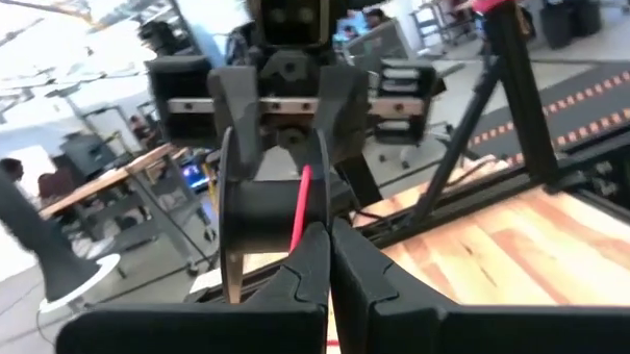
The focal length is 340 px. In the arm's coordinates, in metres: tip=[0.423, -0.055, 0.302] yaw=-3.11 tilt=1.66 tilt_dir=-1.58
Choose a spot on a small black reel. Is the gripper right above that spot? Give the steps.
Small black reel: at (266, 216)
Spot straight below the gripper: below the picture
Error right in the picture ≈ -0.019 m
Error up in the picture ≈ 0.012 m
Picture right, in the arm's axes = (cos(yaw), sin(yaw)) = (cos(-3.11), sin(-3.11)) = (-1.000, -0.032)
Picture up, in the arm's axes = (-sin(yaw), cos(yaw)) = (0.032, -1.000)
Move = error right × picture right + error up × picture up = -0.019 × (-1.000, -0.032) + 0.012 × (0.032, -1.000) = (0.019, -0.011) m
Target = tip + move = (0.423, -0.055) + (0.019, -0.011) = (0.442, -0.066) m
Length of the move = √(0.019² + (-0.011)²) = 0.022 m
Lined up (within 0.02 m)? 0.022 ≥ 0.02, so no
